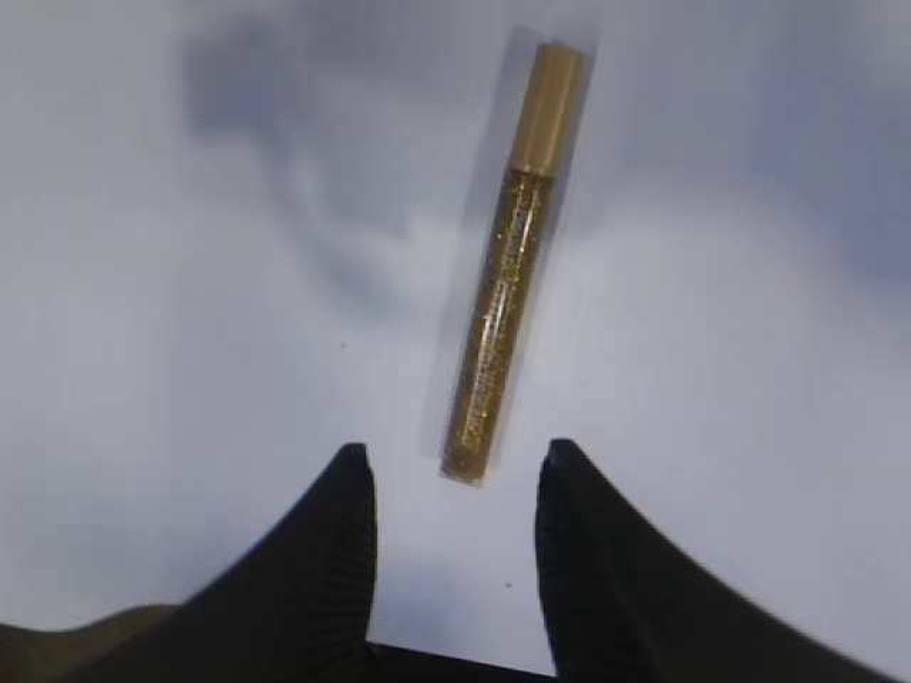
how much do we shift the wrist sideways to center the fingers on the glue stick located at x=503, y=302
right: 1.6cm
